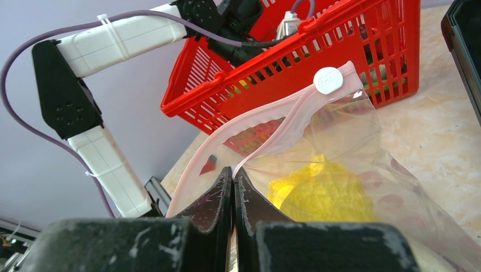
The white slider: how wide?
0.6 inches.
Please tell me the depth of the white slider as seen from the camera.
5.6 inches.
